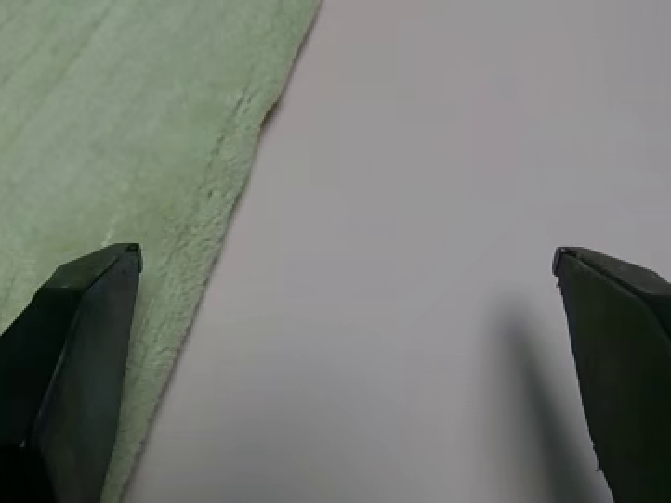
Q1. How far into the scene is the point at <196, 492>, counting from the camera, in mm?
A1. 144

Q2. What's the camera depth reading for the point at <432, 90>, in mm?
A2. 193

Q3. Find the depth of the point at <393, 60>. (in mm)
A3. 200

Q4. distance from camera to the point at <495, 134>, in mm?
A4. 184

